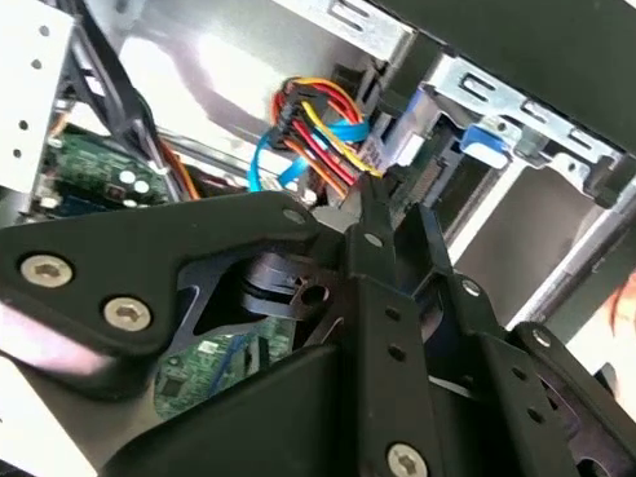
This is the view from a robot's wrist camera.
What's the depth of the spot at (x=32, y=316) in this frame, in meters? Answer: about 0.065 m
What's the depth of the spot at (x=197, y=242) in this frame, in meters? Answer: about 0.091 m
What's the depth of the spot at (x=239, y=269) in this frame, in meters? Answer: about 0.106 m
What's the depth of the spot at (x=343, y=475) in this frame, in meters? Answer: about 0.064 m
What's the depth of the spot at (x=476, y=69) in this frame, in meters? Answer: about 0.156 m
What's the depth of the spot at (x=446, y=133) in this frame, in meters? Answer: about 0.189 m
